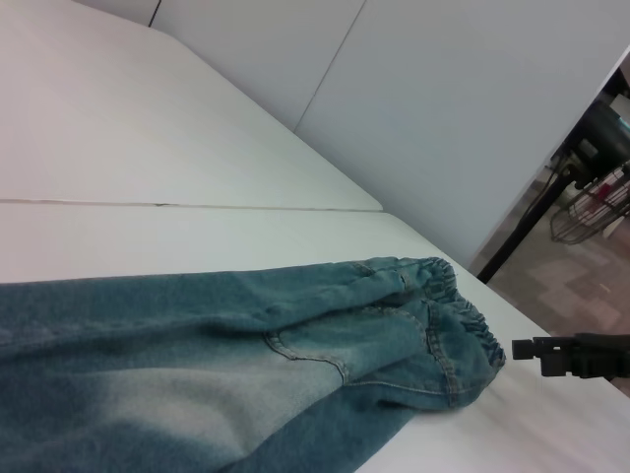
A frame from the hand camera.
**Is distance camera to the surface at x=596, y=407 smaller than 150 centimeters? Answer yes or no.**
Yes.

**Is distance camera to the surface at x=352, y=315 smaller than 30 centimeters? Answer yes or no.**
No.

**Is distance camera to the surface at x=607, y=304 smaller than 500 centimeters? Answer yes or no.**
Yes.

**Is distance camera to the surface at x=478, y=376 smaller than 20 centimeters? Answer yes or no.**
No.

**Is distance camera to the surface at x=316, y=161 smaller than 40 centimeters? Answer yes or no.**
No.

